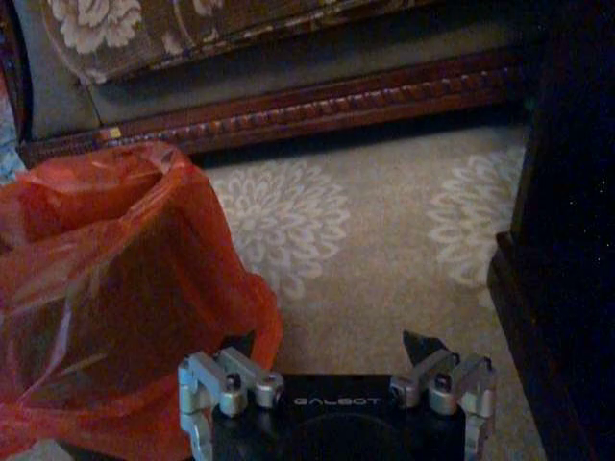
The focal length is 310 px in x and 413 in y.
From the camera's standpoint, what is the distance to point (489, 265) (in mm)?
507

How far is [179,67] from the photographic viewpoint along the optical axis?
71.9 cm

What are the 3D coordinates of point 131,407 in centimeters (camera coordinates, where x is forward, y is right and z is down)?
(25.4, -14.8, 10.5)

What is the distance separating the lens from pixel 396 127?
859 mm

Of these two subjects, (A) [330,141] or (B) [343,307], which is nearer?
(B) [343,307]

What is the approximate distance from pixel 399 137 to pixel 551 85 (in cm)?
48.4

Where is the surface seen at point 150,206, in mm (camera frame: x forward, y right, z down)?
(264, -136, -19)

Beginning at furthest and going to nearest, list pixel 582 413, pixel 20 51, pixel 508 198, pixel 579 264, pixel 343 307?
pixel 20 51 → pixel 508 198 → pixel 343 307 → pixel 579 264 → pixel 582 413

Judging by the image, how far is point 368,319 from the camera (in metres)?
0.489

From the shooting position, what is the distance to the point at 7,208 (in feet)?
1.074

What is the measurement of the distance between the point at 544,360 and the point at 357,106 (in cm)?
51.3

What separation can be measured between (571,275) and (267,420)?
433mm

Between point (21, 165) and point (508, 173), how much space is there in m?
1.268

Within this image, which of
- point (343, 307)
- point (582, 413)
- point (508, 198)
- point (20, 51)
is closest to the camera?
point (582, 413)

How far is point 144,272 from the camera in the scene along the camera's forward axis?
25.0 cm

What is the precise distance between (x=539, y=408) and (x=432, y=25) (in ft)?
1.787

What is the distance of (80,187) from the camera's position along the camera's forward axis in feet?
1.177

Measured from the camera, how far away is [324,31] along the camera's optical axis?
0.654m

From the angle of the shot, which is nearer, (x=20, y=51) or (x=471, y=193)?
(x=471, y=193)

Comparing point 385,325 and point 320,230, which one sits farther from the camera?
point 320,230

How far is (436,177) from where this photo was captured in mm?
687

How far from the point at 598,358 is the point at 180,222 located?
42.4cm

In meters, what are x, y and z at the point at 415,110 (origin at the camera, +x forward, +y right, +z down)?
(0.701, 0.233, -0.211)
